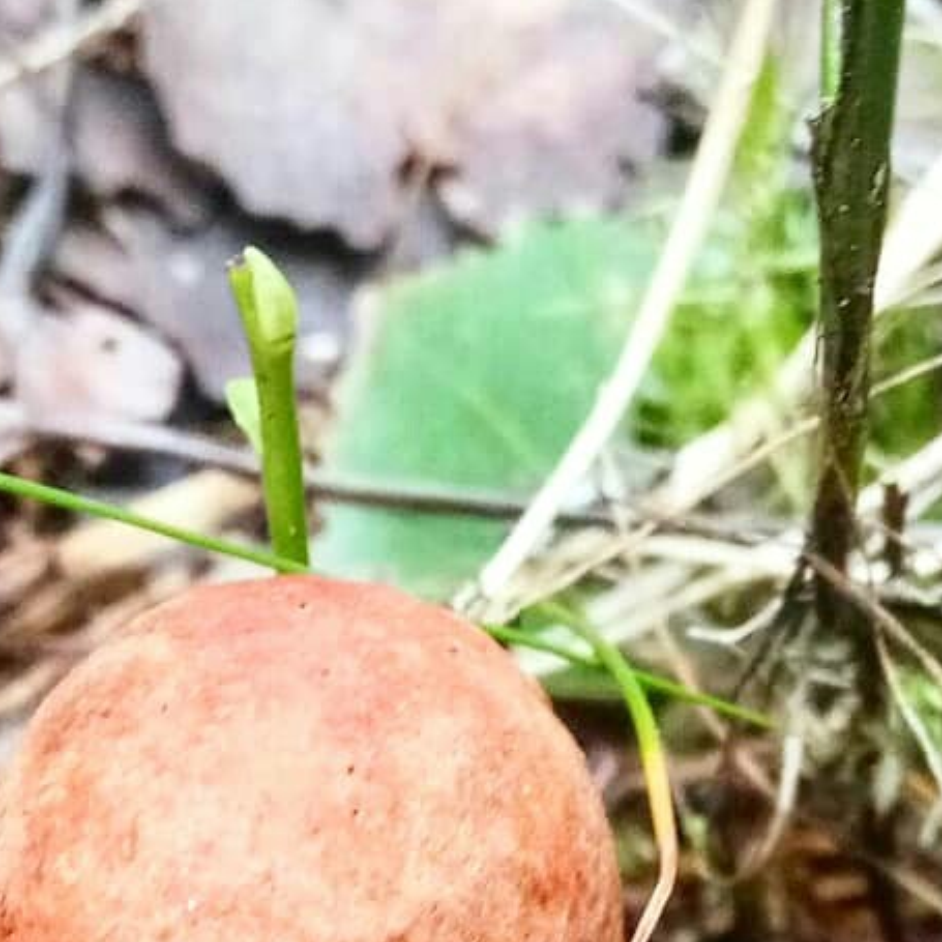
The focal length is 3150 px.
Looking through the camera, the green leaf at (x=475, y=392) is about 10.2 inches away.
